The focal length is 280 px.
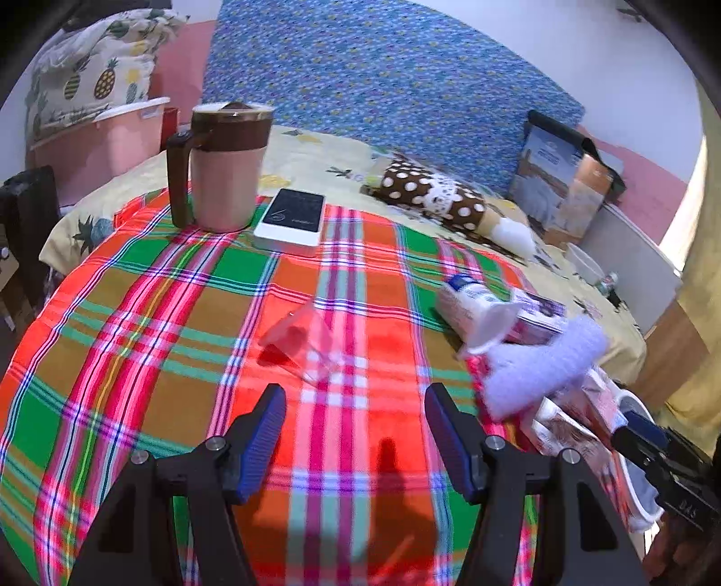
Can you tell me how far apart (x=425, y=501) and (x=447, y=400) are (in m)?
0.09

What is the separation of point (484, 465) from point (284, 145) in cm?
104.2

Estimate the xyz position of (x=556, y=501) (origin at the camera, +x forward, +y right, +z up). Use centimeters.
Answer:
(4.6, 5.2, -4.8)

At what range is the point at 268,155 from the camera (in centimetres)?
71.3

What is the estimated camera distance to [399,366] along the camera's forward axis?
0.20 m

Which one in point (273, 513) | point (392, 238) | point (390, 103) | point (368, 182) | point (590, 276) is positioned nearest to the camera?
point (273, 513)

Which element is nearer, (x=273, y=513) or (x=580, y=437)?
(x=273, y=513)

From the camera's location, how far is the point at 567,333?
0.17 m

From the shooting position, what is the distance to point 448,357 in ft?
0.74

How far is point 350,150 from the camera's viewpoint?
0.97 meters

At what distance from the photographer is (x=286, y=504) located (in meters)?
0.12

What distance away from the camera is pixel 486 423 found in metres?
0.19

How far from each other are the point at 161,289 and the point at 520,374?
0.29 metres

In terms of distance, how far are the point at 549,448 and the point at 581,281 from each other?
104.2 centimetres

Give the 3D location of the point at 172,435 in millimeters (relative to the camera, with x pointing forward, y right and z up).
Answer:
(120, -104, -67)

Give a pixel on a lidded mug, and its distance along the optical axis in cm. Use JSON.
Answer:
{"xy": [225, 180], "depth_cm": 21.9}

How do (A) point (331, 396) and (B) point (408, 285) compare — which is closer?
(A) point (331, 396)

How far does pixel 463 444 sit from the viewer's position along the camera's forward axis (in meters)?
0.07

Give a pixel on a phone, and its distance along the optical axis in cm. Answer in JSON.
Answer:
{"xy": [293, 217], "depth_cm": 29.6}

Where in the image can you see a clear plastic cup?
[302, 343]
